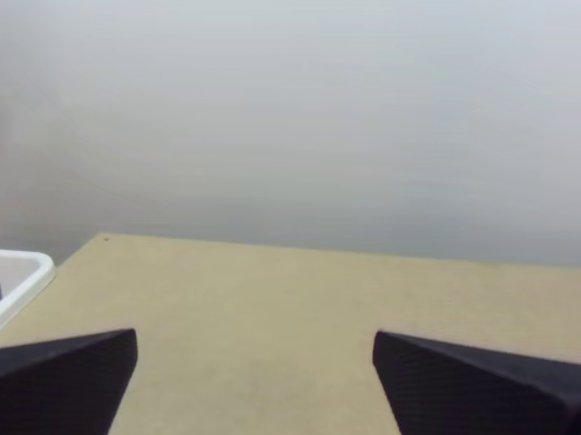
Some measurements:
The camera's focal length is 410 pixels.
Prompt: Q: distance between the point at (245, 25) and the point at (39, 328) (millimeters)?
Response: Around 530 mm.

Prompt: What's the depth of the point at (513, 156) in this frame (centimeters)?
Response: Around 65.7 cm.

